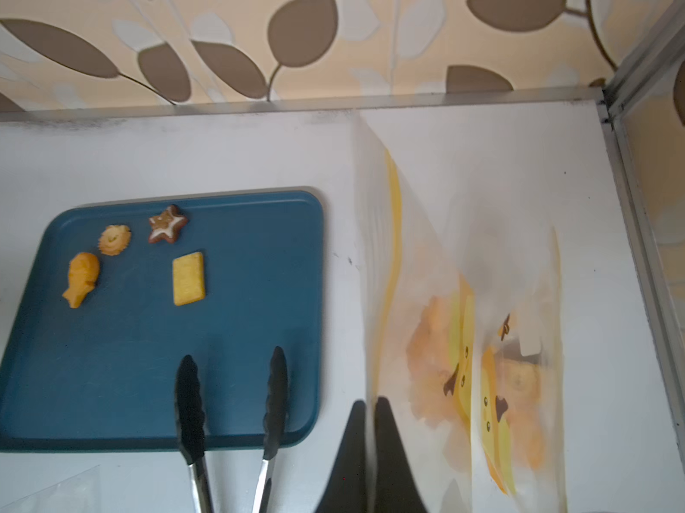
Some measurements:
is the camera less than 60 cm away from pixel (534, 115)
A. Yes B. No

A

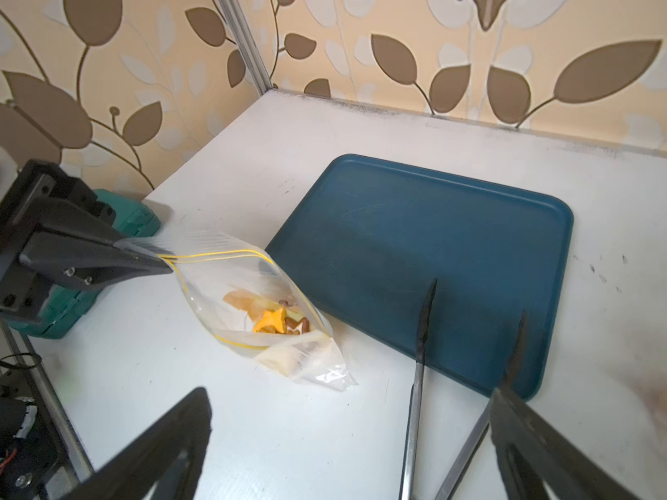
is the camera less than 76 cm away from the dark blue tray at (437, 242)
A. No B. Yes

B

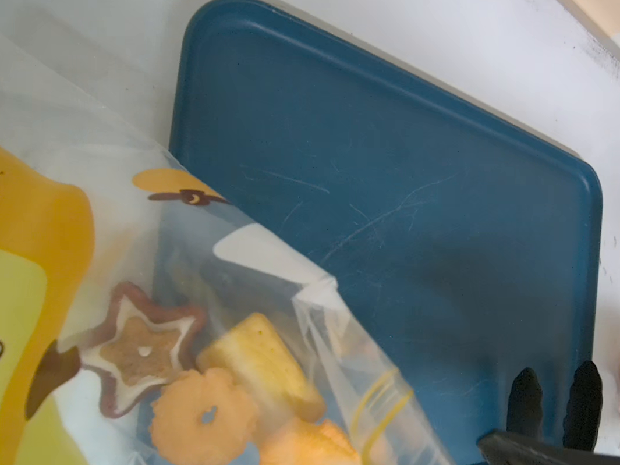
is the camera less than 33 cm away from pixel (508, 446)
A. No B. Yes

B

